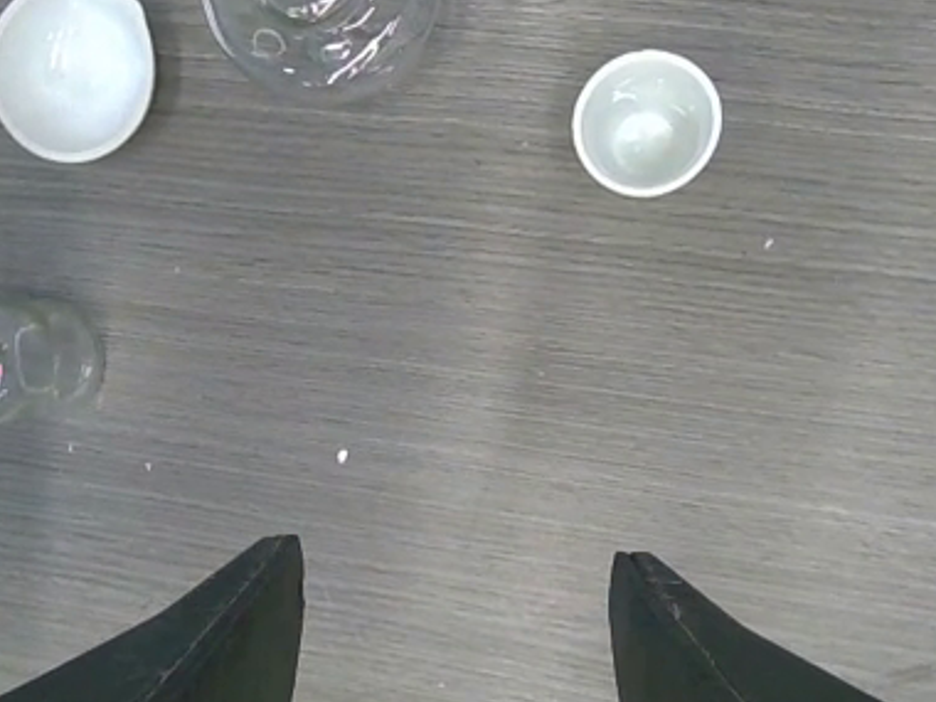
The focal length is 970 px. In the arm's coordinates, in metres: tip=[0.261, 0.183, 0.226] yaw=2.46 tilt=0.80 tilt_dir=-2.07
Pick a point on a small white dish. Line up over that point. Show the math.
Small white dish: pixel (67, 60)
Going straight down, the gripper lands at: (567, 448)
Gap right in the picture ~ -0.182 m
Gap up in the picture ~ 0.141 m
Picture right, in the arm's axes = (cos(yaw), sin(yaw)) = (cos(2.46), sin(2.46)) = (-0.777, 0.630)
Picture up, in the arm's axes = (-sin(yaw), cos(yaw)) = (-0.630, -0.777)
Move = gap right * picture right + gap up * picture up = -0.182 * (-0.777, 0.630) + 0.141 * (-0.630, -0.777) = (0.053, -0.224) m
New position = tip + move = (0.261, 0.183) + (0.053, -0.224) = (0.314, -0.041) m
Distance to move = sqrt(0.053**2 + (-0.224)**2) = 0.230 m
Lined up before moving (within 0.02 m)? 0.230 >= 0.02, so no
